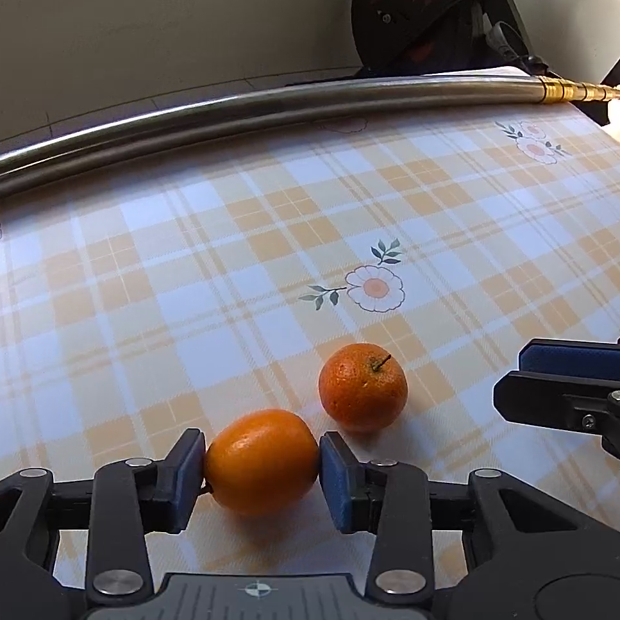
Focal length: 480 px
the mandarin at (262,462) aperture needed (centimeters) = 3.4
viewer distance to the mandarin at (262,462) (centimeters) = 13.2
